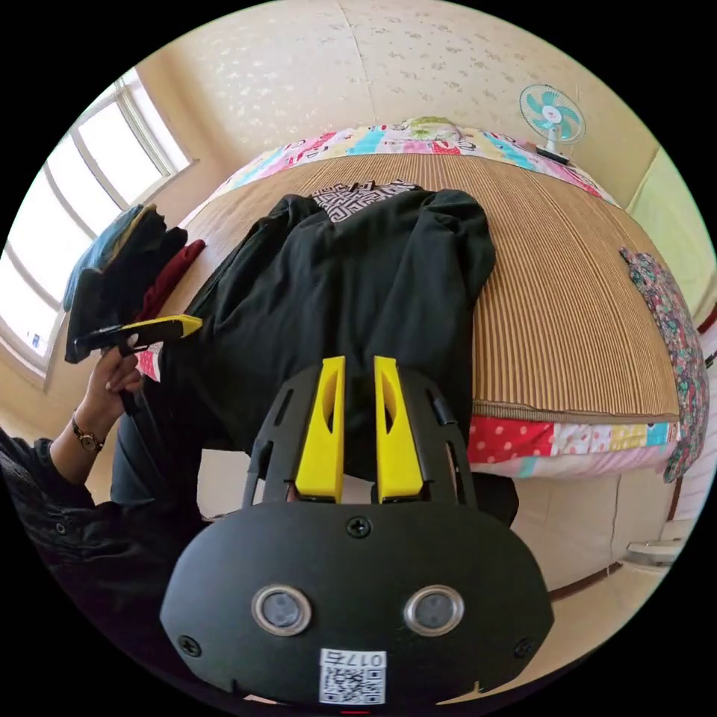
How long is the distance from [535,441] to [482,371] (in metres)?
0.104

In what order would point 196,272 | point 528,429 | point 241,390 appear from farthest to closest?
point 196,272
point 241,390
point 528,429

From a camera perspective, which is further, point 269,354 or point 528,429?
point 269,354

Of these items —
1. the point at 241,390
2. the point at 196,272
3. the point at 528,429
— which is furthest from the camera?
the point at 196,272

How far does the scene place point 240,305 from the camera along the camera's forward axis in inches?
11.62

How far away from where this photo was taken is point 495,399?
19.2 centimetres

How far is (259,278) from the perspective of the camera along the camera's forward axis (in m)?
0.324

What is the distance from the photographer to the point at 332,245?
302 millimetres

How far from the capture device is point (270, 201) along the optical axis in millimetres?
495

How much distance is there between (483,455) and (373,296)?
0.746ft

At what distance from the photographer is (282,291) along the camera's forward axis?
0.961ft

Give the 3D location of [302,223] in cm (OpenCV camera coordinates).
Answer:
(-11.4, -29.1, 36.3)

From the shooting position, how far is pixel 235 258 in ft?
1.141

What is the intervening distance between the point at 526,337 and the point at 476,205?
0.850ft

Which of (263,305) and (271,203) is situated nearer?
(263,305)

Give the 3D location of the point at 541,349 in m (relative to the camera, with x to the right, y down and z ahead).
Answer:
(0.227, -0.021, 0.201)

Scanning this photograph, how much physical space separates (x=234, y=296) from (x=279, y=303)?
0.104 meters

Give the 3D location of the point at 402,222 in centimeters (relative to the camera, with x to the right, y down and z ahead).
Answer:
(7.5, -23.9, 29.9)

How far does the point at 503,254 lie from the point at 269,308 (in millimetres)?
381

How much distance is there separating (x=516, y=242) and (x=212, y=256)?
27.65 inches

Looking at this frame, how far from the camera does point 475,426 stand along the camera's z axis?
19.2 cm

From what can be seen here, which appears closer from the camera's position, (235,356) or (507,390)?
(507,390)

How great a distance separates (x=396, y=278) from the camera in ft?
0.815
